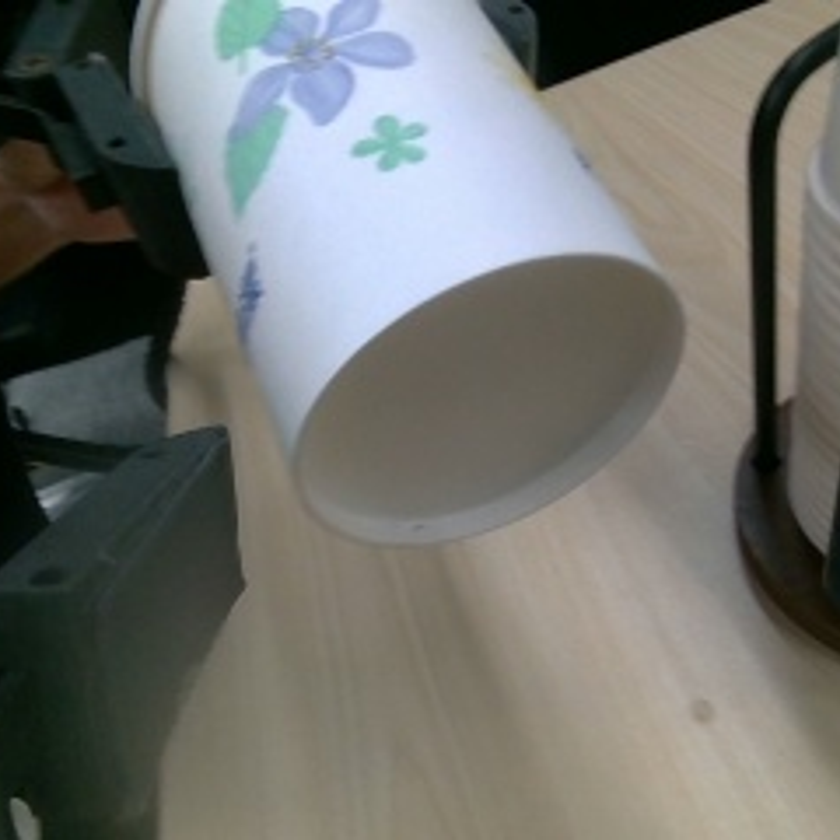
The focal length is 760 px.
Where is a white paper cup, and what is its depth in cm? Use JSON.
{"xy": [456, 306], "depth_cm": 7.9}
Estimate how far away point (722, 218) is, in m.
0.34
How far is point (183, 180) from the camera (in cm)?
11.0
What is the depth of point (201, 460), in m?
0.08
